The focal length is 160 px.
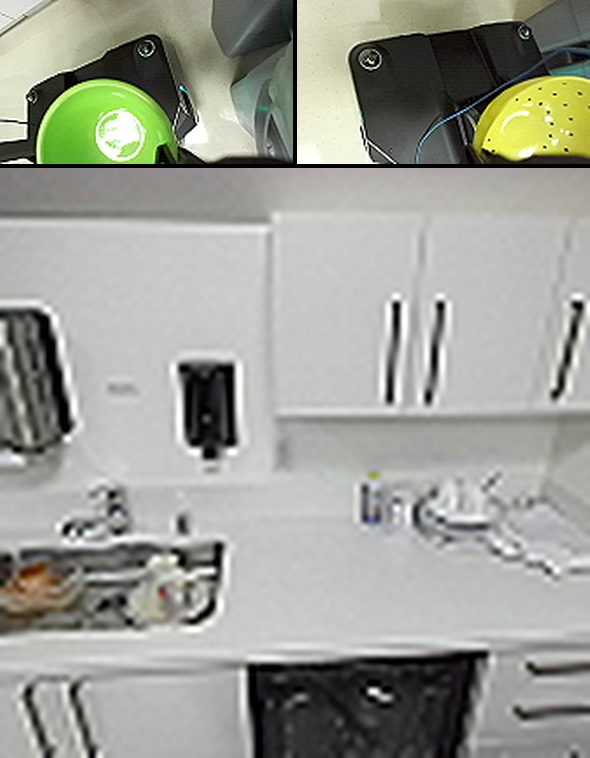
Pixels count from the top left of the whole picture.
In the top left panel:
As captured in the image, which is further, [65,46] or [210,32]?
[65,46]

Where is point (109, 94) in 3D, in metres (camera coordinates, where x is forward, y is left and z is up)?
(0.167, 0.039, -0.014)

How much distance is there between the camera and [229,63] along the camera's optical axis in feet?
2.19

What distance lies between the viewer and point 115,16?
35.19 inches

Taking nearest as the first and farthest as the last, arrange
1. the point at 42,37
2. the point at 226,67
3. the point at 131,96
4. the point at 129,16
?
the point at 131,96 → the point at 226,67 → the point at 129,16 → the point at 42,37

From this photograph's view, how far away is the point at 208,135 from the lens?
0.67 metres

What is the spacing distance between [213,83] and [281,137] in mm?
442

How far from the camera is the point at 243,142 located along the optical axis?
62.2 cm

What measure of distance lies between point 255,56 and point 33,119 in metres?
0.94

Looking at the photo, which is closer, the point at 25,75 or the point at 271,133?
the point at 271,133

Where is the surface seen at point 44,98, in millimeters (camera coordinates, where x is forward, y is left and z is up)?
(646, 418, -69)

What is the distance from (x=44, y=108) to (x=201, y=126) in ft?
2.15

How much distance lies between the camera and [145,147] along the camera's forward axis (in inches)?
6.55

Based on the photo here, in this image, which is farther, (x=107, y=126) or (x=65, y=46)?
(x=65, y=46)

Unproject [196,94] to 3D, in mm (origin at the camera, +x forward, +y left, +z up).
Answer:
(696, -221, -58)

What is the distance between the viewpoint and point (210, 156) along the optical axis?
656 mm

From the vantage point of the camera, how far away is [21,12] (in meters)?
1.09

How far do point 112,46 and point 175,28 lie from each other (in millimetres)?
357

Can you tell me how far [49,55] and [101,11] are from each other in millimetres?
473

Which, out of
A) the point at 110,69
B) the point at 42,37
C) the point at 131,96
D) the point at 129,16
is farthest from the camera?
the point at 42,37

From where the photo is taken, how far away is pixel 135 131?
170mm

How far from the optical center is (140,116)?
17.0 centimetres

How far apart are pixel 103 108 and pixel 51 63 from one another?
3.482ft
